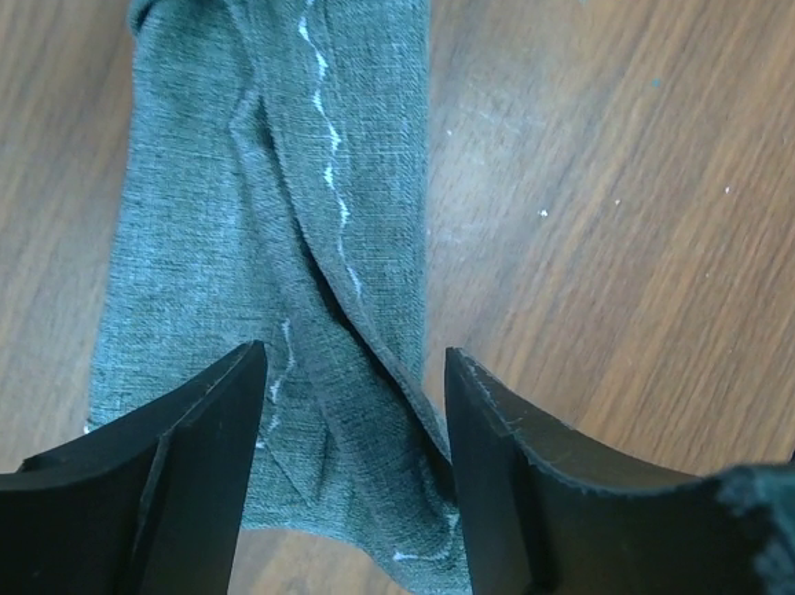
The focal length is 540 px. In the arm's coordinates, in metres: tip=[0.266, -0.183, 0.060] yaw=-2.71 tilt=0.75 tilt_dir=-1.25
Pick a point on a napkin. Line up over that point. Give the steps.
Napkin: at (278, 210)
Going straight down, the gripper lands at: (348, 339)
Error right in the image ~ -0.021 m
Error up in the image ~ 0.040 m
Image right, in the arm's axes = (cos(yaw), sin(yaw)) = (cos(-2.71), sin(-2.71)) = (-0.908, -0.418)
Image up, in the arm's axes = (-sin(yaw), cos(yaw)) = (0.418, -0.908)
Move = error right * image right + error up * image up = -0.021 * (-0.908, -0.418) + 0.040 * (0.418, -0.908) = (0.036, -0.028) m
New position = tip + move = (0.266, -0.183) + (0.036, -0.028) = (0.302, -0.211) m
Length of the move = sqrt(0.036**2 + (-0.028)**2) = 0.046 m
Lined up before moving (within 0.02 m)? 0.046 >= 0.02, so no
